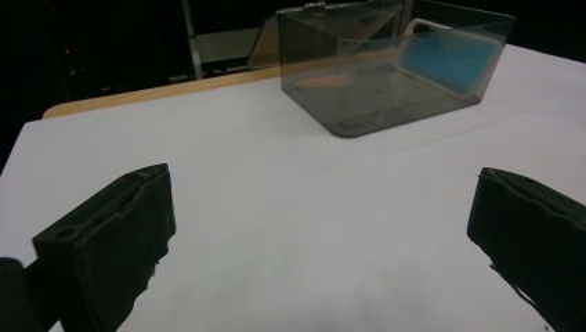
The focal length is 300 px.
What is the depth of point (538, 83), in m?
0.43
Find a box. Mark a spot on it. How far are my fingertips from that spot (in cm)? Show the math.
Where the fingertips would meet: at (320, 183), depth ≈ 11.2 cm
Box: at (389, 61), depth ≈ 27.4 cm
Forward = object depth - fingertip depth = 27.4 - 11.2 = 16.2 cm
Right of the fingertips ≈ 7.9 cm
Down from the fingertips ≈ -10.2 cm
Straight-line distance = sqrt(forward^2 + right^2 + down^2) = sqrt(16.2^2 + 7.9^2 + (-10.2)^2) = 20.7 cm
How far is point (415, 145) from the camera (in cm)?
30.0
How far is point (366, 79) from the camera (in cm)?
27.6
